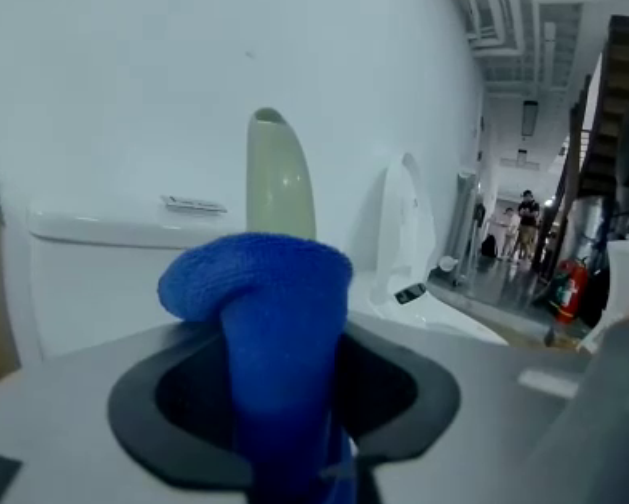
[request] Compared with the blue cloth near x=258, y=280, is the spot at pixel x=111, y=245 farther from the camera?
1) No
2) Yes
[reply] 2) Yes
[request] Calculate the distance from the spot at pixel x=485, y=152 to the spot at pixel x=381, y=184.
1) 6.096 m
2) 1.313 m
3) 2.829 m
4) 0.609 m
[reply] 3) 2.829 m
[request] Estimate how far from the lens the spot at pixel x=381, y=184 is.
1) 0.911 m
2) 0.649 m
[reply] 1) 0.911 m
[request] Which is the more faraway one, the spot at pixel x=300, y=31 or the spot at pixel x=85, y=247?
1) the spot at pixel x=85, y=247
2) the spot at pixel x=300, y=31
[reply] 2) the spot at pixel x=300, y=31
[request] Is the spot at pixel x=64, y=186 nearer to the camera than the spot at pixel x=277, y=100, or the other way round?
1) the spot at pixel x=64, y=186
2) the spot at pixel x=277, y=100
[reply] 1) the spot at pixel x=64, y=186
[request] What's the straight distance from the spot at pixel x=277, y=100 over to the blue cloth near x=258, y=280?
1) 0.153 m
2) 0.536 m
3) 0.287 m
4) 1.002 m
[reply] 2) 0.536 m
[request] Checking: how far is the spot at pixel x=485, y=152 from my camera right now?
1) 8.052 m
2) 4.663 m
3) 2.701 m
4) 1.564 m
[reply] 3) 2.701 m
